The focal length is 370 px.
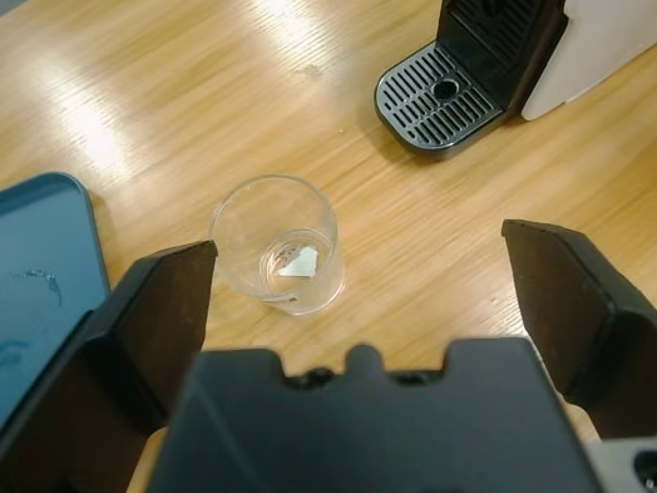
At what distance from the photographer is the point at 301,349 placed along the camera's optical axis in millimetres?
265

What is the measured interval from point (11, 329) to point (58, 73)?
238 mm

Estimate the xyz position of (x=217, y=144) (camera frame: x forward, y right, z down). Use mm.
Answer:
(328, -93, -85)

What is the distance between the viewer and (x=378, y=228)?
28.6 centimetres

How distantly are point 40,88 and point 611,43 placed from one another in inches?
18.82

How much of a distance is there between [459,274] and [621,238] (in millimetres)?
123

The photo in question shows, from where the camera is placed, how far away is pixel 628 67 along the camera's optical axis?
0.996 feet

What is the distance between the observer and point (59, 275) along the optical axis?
0.999 feet

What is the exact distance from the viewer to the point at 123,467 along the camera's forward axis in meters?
0.08

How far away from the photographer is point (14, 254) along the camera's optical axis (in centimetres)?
31.5

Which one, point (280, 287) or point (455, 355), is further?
point (280, 287)

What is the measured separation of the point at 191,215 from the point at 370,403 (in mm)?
289

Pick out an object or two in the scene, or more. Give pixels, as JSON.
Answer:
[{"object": "glass", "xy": [278, 247]}]

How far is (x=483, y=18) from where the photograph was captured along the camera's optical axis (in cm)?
24.4

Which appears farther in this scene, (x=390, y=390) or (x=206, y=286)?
(x=206, y=286)

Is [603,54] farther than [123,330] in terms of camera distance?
Yes

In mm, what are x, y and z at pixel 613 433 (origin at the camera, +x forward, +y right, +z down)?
(72, 61, 40)

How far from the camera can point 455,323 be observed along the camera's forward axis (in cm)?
25.7
